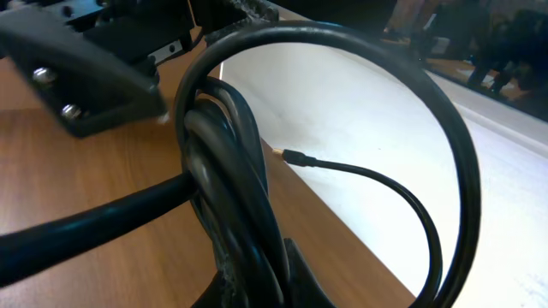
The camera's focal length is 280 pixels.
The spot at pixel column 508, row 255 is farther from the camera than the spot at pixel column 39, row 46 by 300 millimeters.
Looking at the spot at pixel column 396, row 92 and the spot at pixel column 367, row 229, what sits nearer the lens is the spot at pixel column 396, row 92.
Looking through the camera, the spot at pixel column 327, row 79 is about 664 millimeters away.
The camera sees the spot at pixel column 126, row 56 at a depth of 184 millimeters.
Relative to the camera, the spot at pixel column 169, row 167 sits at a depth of 743 millimeters.
